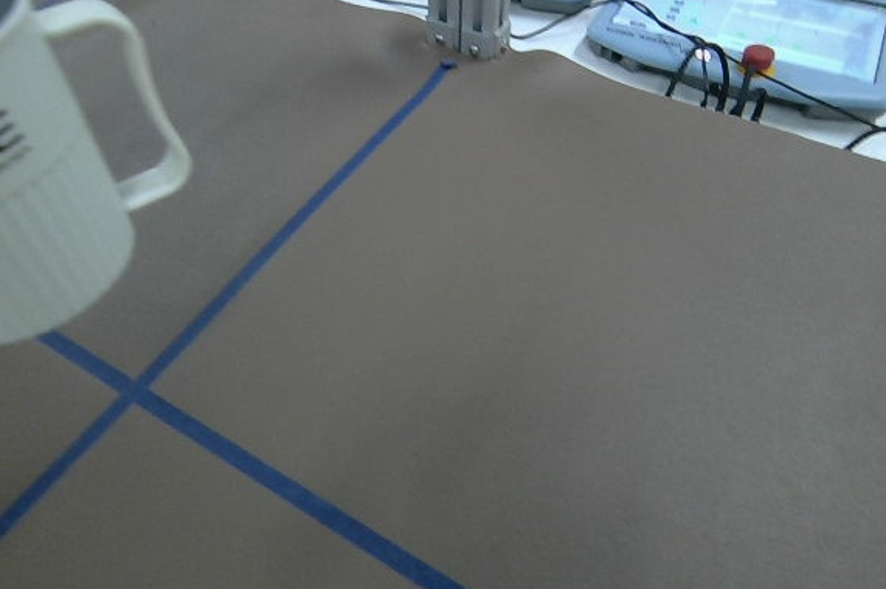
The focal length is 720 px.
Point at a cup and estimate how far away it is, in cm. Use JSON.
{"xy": [25, 231], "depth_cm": 24.3}
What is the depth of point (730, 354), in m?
0.394
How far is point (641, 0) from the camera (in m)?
0.808
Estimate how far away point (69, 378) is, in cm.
39.5
